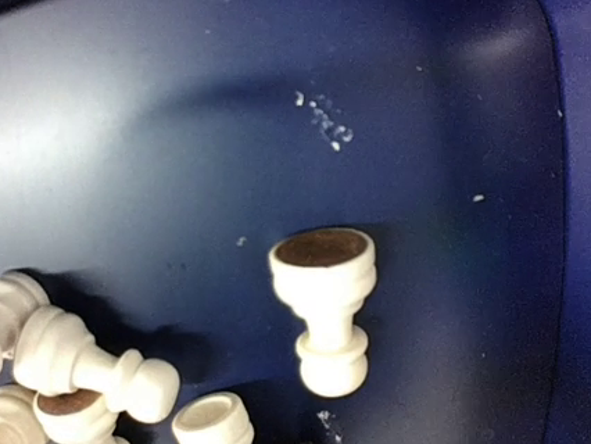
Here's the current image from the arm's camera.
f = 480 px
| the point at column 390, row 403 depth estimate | 9.0 cm. |
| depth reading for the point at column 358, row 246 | 7.2 cm. |
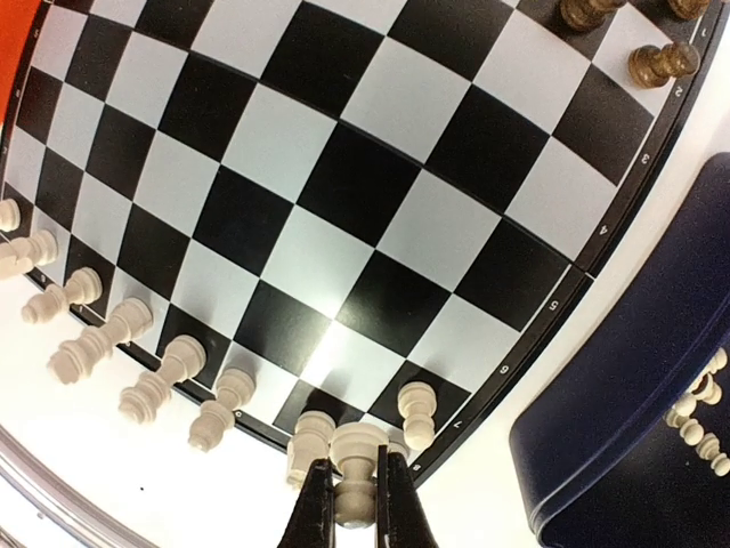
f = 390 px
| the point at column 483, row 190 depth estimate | 12.3 cm. |
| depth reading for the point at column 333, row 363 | 15.2 cm. |
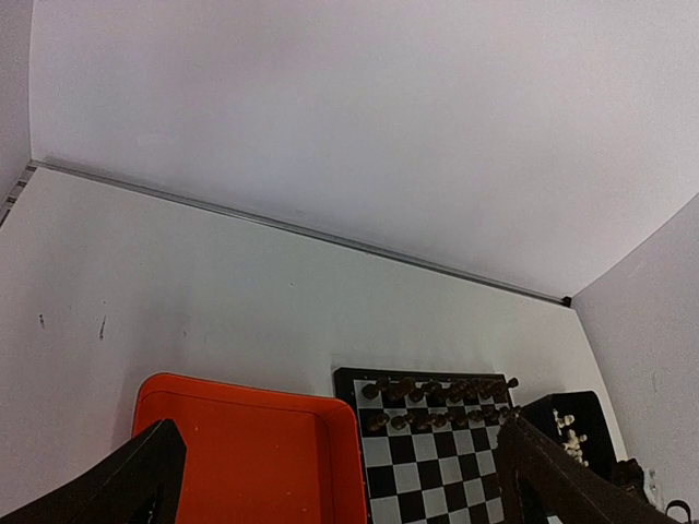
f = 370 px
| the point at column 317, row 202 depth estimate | 50.4 cm. |
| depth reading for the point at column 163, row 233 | 39.5 cm. |
